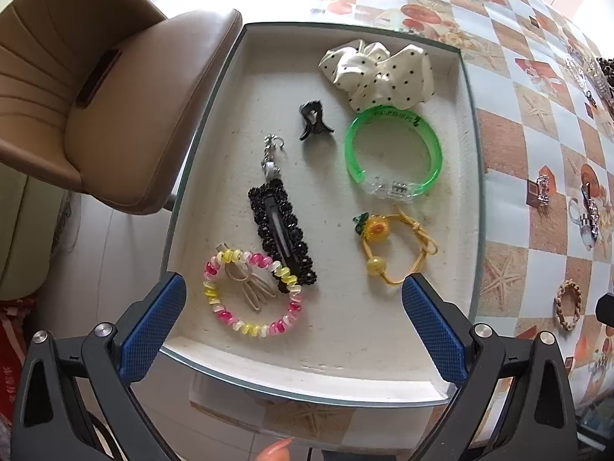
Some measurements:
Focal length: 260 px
Input: Actual length of the black beaded strap, please. (Unit: centimeters) Return JSON.
Output: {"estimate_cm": 6.9}
Input: Let's figure out how wide the black beaded strap is. (Unit: centimeters) Return JSON.
Output: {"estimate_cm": 2.8}
Input: Find the distance between the black beaded strap at (285, 245) and the jewelry tray at (353, 348). (Unit: centimeters) Return JSON.
Output: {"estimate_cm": 9.0}
